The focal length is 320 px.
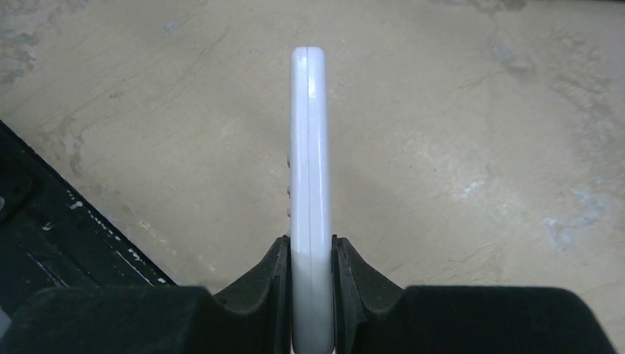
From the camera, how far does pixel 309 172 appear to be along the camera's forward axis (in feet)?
0.41

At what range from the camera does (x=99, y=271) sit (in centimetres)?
28.4

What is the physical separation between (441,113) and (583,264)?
0.573ft

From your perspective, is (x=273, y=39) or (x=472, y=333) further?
(x=273, y=39)

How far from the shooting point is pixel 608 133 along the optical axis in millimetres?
285

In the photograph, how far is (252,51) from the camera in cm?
31.5

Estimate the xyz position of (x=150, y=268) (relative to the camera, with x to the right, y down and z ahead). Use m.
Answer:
(-0.150, 0.077, 0.285)

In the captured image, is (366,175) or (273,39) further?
(273,39)

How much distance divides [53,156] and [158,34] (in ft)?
0.52

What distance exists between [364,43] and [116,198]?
0.916 feet

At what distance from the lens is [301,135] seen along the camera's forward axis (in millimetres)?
129

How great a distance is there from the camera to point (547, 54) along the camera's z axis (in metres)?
0.30

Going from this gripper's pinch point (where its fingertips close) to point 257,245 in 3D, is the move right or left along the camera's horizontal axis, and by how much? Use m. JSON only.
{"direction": "left", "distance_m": 0.052}

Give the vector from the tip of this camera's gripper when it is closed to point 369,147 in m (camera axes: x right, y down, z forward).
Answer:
(0.049, -0.058, 0.145)

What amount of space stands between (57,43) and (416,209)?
39.8 centimetres

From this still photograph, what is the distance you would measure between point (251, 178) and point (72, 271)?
181 mm

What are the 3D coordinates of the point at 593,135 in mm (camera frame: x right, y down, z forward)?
(249, -42, 286)

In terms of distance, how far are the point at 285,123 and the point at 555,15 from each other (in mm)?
282

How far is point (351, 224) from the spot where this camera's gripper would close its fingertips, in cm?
13.8

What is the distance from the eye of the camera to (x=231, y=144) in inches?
11.82

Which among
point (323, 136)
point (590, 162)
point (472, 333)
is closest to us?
point (472, 333)

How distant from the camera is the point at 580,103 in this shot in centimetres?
29.1

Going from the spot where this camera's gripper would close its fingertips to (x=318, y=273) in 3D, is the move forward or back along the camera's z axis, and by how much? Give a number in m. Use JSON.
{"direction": "back", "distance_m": 0.032}

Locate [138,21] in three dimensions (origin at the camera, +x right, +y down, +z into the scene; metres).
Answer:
(-0.186, -0.166, 0.328)

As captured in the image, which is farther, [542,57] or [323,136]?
[542,57]

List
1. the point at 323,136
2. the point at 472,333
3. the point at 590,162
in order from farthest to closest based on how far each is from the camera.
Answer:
1. the point at 590,162
2. the point at 323,136
3. the point at 472,333

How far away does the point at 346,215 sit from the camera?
0.28 meters
